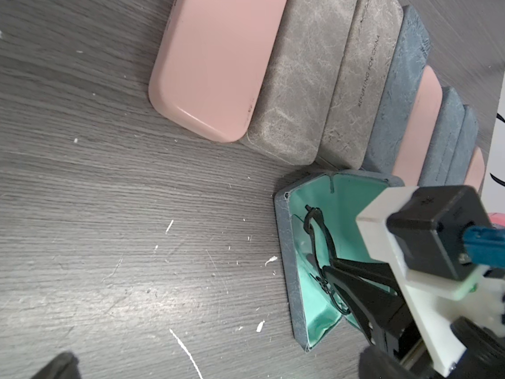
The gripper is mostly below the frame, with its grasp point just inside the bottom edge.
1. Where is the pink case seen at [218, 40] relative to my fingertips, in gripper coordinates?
right: 2 millimeters; up: 88 millimeters; forward: 137 millimeters
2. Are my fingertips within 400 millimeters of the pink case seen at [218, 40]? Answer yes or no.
yes
